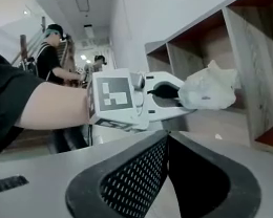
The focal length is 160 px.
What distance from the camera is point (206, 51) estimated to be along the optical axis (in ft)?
1.647

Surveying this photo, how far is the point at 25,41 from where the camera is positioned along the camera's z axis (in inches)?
149.90

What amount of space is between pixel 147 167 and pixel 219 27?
473 millimetres

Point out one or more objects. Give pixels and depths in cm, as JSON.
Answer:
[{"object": "pack", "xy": [209, 88], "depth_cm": 24.7}]

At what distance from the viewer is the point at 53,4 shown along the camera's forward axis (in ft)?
7.895

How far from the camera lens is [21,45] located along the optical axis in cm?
368.4

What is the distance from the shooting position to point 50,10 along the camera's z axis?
8.155 feet

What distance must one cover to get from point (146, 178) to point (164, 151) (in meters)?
0.023

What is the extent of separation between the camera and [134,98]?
259mm

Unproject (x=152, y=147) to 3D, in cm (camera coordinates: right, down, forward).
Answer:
(1.0, 2.4, 10.5)

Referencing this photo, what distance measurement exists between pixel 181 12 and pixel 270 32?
46.6 centimetres

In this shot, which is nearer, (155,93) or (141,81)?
(141,81)

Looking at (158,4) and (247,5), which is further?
(158,4)

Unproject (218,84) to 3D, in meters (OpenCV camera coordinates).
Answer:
(0.137, -0.035, 0.243)

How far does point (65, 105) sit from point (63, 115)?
0.021 m

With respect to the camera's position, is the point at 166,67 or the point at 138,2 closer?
the point at 166,67

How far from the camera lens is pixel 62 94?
313 mm

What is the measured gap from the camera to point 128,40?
1835mm
